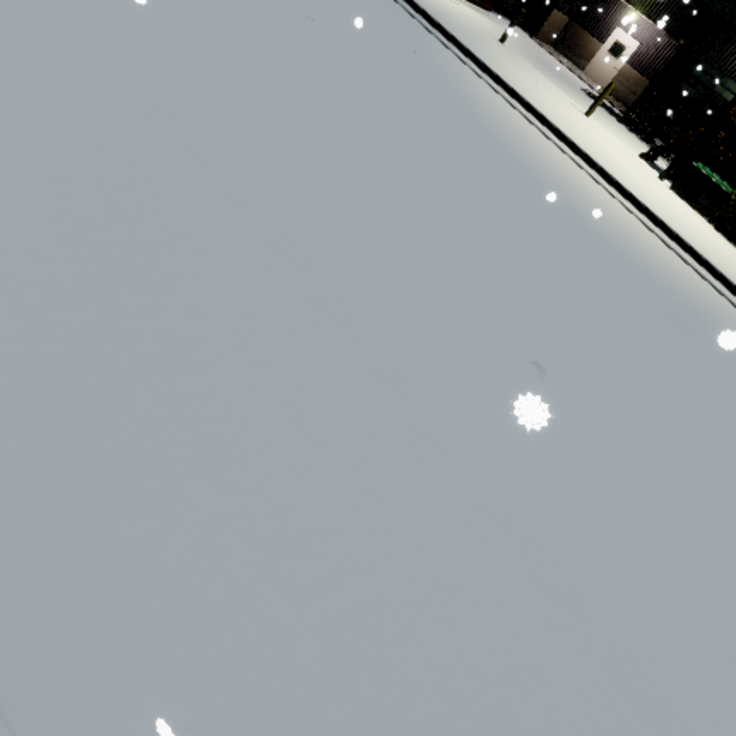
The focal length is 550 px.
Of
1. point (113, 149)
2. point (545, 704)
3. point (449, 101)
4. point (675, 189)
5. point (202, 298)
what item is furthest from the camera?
point (675, 189)

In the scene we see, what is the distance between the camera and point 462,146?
8.81 m

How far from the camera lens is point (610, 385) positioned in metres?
5.92

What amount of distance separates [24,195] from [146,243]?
76 cm

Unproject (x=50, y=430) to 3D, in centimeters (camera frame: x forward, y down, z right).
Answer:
(282, 28, -152)

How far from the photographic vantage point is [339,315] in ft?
14.4

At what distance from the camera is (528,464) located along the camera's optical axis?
440cm

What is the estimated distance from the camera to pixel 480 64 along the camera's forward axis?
1344 centimetres

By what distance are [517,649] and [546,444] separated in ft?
5.91

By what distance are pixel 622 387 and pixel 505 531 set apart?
3072mm

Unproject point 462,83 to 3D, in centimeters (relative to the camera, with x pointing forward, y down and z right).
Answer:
(1184, -658, 221)

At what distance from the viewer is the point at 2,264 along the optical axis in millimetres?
3245

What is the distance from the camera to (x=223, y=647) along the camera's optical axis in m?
2.60

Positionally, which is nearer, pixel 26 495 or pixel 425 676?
pixel 26 495

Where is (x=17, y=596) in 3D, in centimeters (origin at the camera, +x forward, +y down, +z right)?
(237, 87, -135)

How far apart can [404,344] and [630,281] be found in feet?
19.2

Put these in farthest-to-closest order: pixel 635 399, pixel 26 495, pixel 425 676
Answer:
pixel 635 399, pixel 425 676, pixel 26 495

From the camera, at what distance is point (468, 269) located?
602cm

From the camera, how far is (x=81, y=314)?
3.27 meters

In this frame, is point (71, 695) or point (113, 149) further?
point (113, 149)

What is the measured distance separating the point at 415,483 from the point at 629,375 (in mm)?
3914

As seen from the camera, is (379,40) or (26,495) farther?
(379,40)

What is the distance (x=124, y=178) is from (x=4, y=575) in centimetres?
291
